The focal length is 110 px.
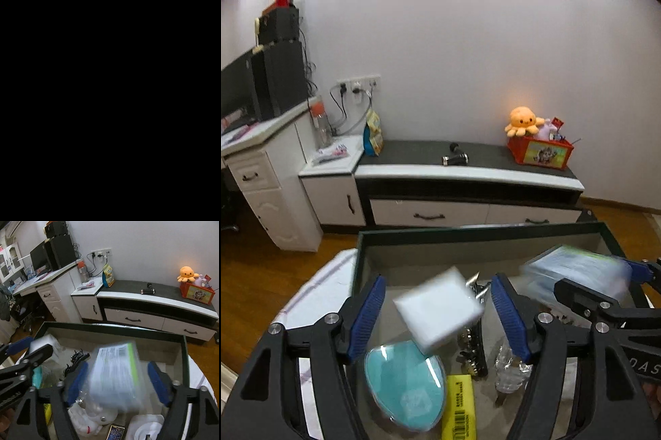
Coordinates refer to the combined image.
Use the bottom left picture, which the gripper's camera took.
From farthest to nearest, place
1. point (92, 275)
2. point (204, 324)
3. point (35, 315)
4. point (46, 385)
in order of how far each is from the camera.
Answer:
point (35, 315), point (92, 275), point (204, 324), point (46, 385)

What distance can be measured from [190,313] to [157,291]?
36.2 cm

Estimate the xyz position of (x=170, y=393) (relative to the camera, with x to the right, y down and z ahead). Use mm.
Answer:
(45, 47, 58)

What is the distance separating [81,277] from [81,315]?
477 mm

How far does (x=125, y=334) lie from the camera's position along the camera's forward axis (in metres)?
0.168

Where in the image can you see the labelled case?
(116,376)

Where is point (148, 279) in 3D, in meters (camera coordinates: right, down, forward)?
(0.413, -0.559, 0.988)

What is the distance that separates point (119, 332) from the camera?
0.555ft

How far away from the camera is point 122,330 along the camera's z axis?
0.166 m

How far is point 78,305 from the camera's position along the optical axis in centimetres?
112.8

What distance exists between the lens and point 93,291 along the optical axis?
955 millimetres

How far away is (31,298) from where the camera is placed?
1.347 m

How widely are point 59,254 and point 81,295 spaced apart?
0.529 meters

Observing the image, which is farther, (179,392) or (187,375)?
(187,375)

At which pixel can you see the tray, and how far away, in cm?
(112, 330), 17.1 cm

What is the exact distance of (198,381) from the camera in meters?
0.121

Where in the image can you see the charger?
[54, 343]

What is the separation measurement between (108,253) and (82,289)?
1.613ft

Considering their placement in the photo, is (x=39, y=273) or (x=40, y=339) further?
(x=39, y=273)

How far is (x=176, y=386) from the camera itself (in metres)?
0.061
